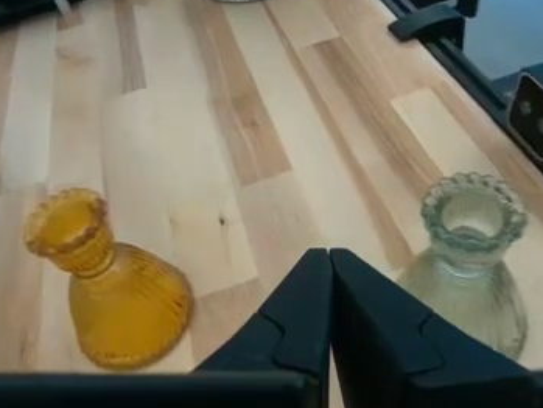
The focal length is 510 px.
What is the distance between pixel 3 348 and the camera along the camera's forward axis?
1.039ft

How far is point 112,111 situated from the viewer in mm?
459

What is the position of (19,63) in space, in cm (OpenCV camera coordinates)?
(-27.7, -15.5, 55.5)

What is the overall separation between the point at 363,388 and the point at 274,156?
30.9cm

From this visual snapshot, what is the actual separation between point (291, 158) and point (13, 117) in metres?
0.288

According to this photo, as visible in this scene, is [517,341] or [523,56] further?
[523,56]

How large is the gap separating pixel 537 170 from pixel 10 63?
0.538m

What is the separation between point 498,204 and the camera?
0.200 m

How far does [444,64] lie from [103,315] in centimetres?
32.3

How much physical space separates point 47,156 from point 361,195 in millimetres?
273

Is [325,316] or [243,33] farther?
[243,33]

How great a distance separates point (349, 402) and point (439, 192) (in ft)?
0.466

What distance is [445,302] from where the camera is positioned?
23.2cm

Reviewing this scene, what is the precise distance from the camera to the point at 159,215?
36.4 cm

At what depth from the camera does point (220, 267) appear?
12.74 inches

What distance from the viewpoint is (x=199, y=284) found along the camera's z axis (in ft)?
1.045

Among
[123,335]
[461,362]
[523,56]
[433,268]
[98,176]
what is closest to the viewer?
[461,362]

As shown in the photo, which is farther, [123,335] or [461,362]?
[123,335]

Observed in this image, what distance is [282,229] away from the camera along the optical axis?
334mm

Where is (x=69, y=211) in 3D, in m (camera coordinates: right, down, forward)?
(-0.097, 0.003, 0.245)

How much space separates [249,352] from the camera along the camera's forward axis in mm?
63

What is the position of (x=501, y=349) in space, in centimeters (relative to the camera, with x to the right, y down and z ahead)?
(11.1, 7.0, 24.1)

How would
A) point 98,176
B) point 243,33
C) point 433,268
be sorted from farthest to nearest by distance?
1. point 243,33
2. point 98,176
3. point 433,268
